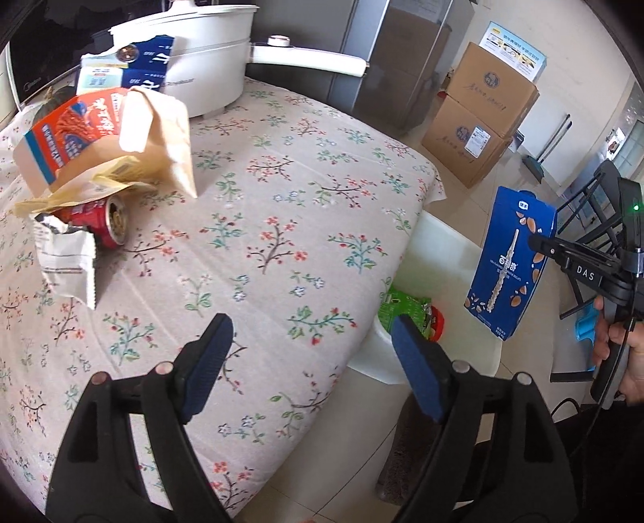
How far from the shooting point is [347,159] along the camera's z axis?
308 millimetres

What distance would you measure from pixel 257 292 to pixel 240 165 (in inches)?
6.15

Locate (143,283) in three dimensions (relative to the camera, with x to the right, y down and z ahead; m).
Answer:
(-0.141, 0.025, 0.174)

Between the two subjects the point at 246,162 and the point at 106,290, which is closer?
the point at 106,290

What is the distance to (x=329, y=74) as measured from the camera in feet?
1.51

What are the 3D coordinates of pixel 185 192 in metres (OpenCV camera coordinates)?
(-0.132, -0.064, 0.231)

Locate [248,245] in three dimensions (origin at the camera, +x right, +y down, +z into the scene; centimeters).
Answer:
(-5.5, -0.7, 21.2)

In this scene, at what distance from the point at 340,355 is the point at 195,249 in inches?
5.88

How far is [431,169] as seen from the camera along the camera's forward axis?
34.7 centimetres

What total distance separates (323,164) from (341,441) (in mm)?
492

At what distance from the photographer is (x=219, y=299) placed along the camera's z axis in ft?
0.59

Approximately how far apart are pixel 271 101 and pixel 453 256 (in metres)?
0.41

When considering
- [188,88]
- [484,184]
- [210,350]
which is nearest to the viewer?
[210,350]

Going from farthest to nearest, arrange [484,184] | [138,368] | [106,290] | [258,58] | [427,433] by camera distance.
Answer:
1. [484,184]
2. [427,433]
3. [258,58]
4. [106,290]
5. [138,368]

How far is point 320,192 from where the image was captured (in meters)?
0.26

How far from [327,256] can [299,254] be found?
2.6 centimetres

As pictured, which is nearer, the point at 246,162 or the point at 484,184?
the point at 246,162

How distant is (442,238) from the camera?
36.7cm

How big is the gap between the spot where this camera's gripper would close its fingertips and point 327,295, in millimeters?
71

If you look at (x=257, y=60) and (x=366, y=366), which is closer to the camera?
(x=257, y=60)

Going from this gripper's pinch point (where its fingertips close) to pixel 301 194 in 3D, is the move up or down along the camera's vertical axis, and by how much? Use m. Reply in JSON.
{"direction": "up", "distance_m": 0.097}

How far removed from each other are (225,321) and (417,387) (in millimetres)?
82

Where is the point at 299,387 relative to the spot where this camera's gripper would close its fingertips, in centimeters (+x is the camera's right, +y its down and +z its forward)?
(-0.8, 6.1, 2.7)

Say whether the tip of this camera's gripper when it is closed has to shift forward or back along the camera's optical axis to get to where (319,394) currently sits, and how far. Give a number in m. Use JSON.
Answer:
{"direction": "forward", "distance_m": 0.029}

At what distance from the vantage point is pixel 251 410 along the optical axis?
14.3 centimetres

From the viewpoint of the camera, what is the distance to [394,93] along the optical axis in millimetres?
585

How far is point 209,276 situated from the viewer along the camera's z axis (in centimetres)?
18.9
